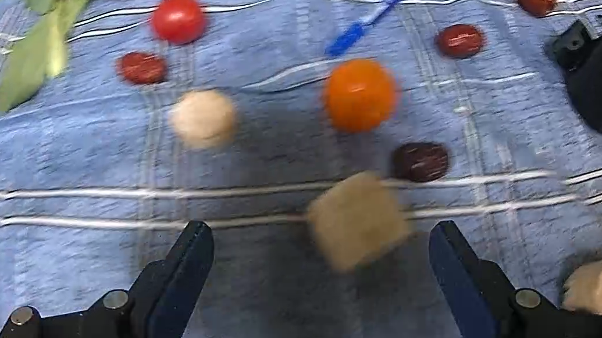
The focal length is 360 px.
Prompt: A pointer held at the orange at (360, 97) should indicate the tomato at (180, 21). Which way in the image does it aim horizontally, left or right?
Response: Left

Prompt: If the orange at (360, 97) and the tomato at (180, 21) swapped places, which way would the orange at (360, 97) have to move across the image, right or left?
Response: Left

